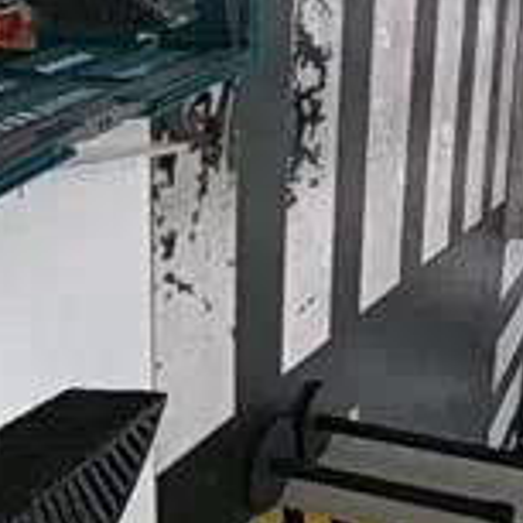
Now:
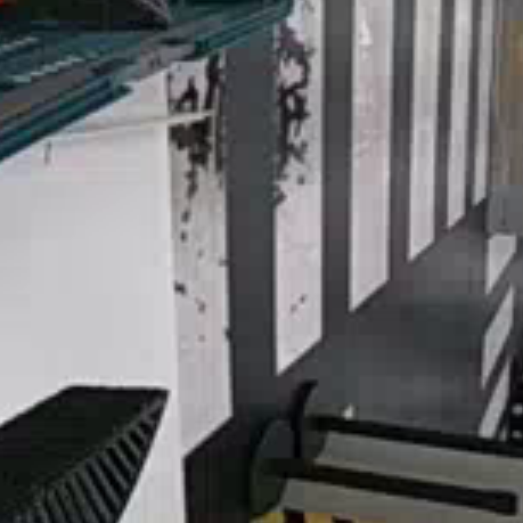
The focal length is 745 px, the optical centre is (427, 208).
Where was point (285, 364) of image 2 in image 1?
[291, 364]
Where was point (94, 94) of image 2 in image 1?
[34, 160]
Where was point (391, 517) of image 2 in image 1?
[389, 521]
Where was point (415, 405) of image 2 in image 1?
[423, 407]
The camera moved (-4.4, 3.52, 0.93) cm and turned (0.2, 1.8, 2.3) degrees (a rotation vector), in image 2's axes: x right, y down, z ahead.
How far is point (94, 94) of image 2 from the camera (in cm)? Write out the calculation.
Same point in image 1: (34, 160)
Lens distortion: small
Corrected for the turn = (34, 160) rotated by (-0.2, -1.8, -2.3) degrees = (2, 178)
Parallax in x = 2 - 94 = -92 px
Pixels from centre = 2 - 427 = -425 px
Depth = (focal length × move right - pixels from centre × move ahead) / parallax = (745 × (-4.4) - (-425) × 0.93) / (-92) = (-3278 - (-395.25)) / (-92) = -2882.75 / (-92) = 31.3 cm
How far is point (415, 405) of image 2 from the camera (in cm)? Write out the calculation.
Same point in image 1: (423, 407)
Lens distortion: small
Corrected for the turn = (423, 407) rotated by (-0.2, -1.8, -2.3) degrees = (408, 410)
Parallax in x = 408 - 415 = -7 px, too small to triangulate
Depth ≈ 470.2 cm
